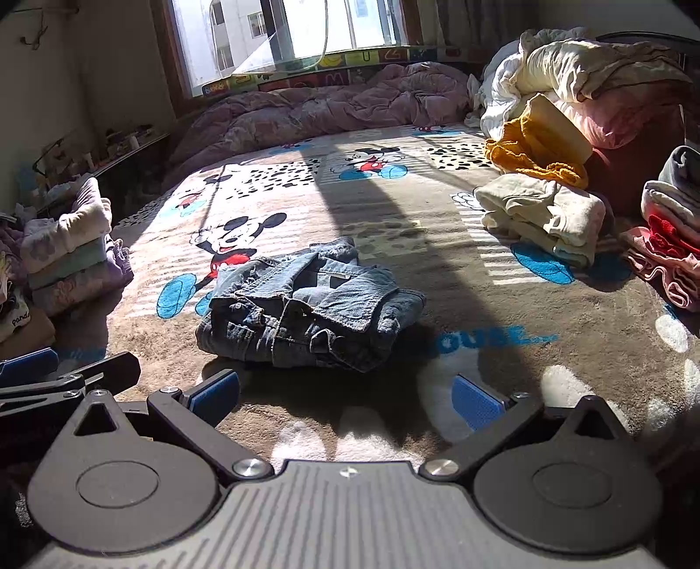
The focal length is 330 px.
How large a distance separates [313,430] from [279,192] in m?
0.677

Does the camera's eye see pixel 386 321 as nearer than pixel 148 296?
Yes

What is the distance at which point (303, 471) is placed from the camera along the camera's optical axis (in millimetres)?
57

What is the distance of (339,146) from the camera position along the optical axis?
1143mm

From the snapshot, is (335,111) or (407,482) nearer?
(407,482)

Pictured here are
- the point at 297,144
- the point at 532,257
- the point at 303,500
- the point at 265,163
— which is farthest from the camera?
the point at 297,144

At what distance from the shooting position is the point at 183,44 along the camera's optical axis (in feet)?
4.512

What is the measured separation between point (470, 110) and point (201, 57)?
157.2cm

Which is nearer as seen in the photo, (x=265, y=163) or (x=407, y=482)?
(x=407, y=482)

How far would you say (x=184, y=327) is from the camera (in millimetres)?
438

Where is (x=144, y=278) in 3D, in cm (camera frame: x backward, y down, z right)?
(-59.0, -3.6, -42.2)

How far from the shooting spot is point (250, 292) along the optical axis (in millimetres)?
399

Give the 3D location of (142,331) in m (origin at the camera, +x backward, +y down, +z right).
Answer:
(-0.448, 0.057, -0.326)

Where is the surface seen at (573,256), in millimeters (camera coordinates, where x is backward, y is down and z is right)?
(-410, -60, 348)

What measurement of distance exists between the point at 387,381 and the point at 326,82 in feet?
5.778

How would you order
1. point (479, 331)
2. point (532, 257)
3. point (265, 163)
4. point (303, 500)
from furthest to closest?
point (265, 163), point (532, 257), point (479, 331), point (303, 500)

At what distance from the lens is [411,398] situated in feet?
1.003

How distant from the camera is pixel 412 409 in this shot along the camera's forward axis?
29.7 cm

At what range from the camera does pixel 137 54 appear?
131.5cm

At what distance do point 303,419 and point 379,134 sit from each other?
4.061 feet

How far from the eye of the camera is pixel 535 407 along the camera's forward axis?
0.076 m

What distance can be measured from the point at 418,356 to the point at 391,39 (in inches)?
74.53

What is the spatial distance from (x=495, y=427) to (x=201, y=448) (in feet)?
0.230
